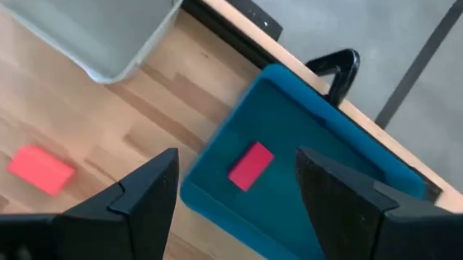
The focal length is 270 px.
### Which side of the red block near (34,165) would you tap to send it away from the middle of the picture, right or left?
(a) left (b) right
b

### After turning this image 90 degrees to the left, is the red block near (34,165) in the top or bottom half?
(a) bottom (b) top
a

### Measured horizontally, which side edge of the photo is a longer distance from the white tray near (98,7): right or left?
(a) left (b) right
b

